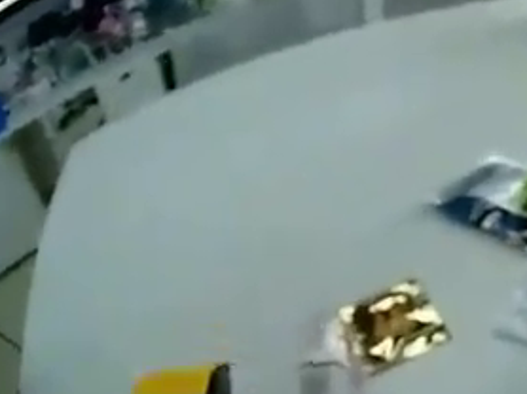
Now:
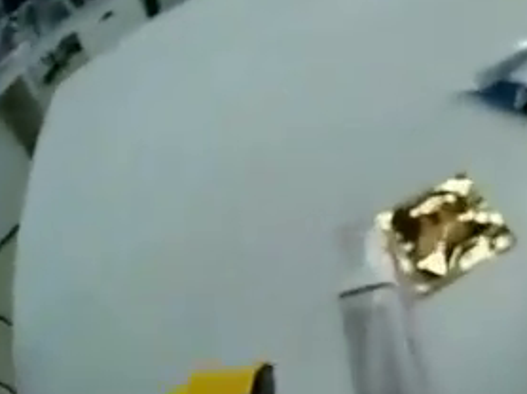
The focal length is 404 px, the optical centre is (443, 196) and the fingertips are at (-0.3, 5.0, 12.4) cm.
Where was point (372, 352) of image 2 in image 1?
out of view
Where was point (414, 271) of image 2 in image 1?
[364, 355]
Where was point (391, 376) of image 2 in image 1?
out of view
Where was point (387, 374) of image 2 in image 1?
out of view
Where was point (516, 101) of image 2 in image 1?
[472, 215]
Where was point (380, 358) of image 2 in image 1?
out of view
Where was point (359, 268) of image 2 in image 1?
[318, 349]
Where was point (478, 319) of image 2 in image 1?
out of view
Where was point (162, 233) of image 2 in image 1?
[161, 299]
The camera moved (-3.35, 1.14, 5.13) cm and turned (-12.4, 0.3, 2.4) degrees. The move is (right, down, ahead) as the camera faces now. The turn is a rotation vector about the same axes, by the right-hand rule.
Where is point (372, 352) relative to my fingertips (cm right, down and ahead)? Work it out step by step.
Same point in image 1: out of view, so can't triangulate
Depth by eye ≈ 15.3 cm
Right of the camera ≈ -2.9 cm
Down from the camera ≈ 6.4 cm
Offset = (right, down, depth) - fingertips = (-2.9, 6.4, 15.3) - (-0.3, 5.0, 12.4) = (-2.6, 1.4, 2.9) cm
If I closed now, would that point be between the fingertips? no
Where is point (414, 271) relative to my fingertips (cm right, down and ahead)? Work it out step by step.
Same point in image 1: (364, 355)
Lens distortion: too large to triangulate
Depth by eye ≈ 21.0 cm
Right of the camera = (x - centre x) * depth / focal length = (414 - 443) * 21.0 / 404 = -1.5 cm
Down from the camera = (y - centre y) * depth / focal length = (271 - 196) * 21.0 / 404 = 3.9 cm
Offset = (right, down, depth) - fingertips = (-1.5, 3.9, 21.0) - (-0.3, 5.0, 12.4) = (-1.2, -1.1, 8.6) cm
If I closed now, would that point be between the fingertips? no
